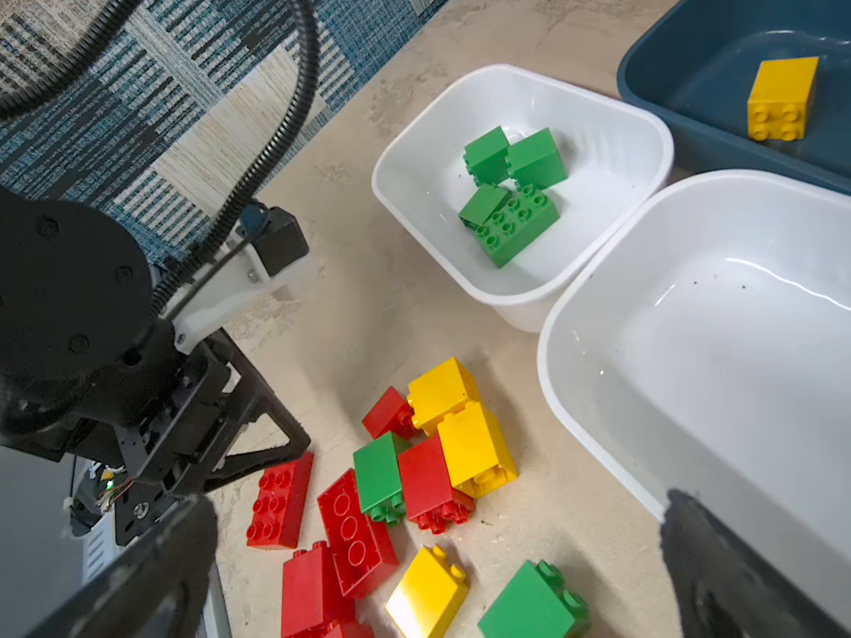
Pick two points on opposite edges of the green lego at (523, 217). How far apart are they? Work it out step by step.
True span ≈ 6.4 cm
Endpoints: (485, 251), (547, 197)
Apparent span = sqrt((547 - 485)^2 + (251 - 197)^2) = 82 px
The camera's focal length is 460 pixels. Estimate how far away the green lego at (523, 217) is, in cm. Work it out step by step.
Distance from the camera = focal length * true span / apparent span = 460 * 6.4 / 82 = 35.9 cm
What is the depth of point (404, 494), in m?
0.284
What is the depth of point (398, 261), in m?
0.452
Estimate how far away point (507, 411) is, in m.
0.314
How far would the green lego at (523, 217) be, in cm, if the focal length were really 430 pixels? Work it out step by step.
Distance from the camera = focal length * true span / apparent span = 430 * 6.4 / 82 = 33.6 cm
